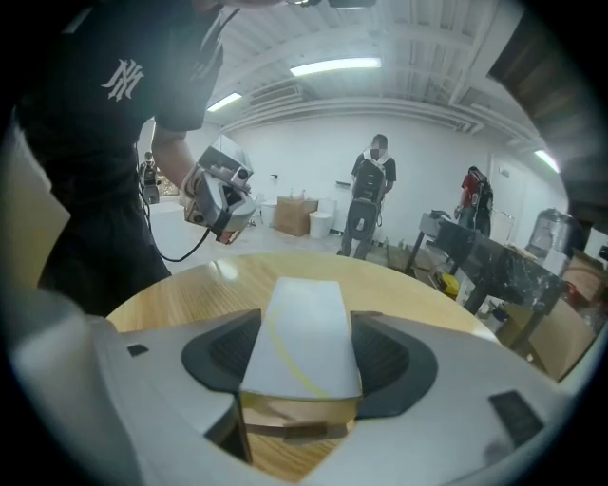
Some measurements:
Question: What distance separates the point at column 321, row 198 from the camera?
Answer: 2.8 m.

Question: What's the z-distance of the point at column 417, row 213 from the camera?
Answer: 2.1 m.

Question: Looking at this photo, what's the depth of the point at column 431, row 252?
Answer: 2.0 m.

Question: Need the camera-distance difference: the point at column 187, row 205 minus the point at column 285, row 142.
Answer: -2.9 m.

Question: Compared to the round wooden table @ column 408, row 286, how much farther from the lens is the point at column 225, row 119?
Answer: 3.0 m.

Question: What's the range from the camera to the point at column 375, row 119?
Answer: 2.0 m.

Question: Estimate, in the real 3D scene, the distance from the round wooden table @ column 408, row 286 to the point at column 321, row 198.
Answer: 2.7 m.

